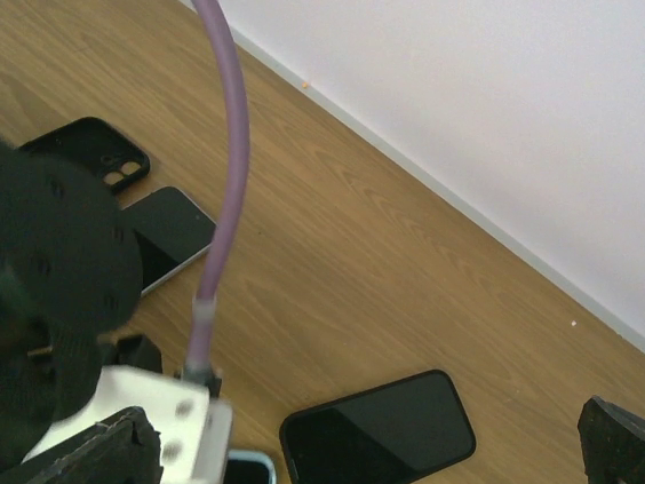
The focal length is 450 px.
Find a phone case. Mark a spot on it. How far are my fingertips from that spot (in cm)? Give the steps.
Where the fingertips would meet: pixel (370, 430), depth ≈ 9.6 cm
Phone case: pixel (87, 142), depth ≈ 39.0 cm
Ahead = object depth − fingertip depth = 39.0 − 9.6 = 29.4 cm
Right of the fingertips ≈ -24.7 cm
Down from the fingertips ≈ -15.1 cm
Straight-line distance = √(ahead² + right² + down²) = √(29.4² + (-24.7)² + (-15.1)²) = 41.3 cm
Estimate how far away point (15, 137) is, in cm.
37.7
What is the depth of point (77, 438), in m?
0.08
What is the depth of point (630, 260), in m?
0.46
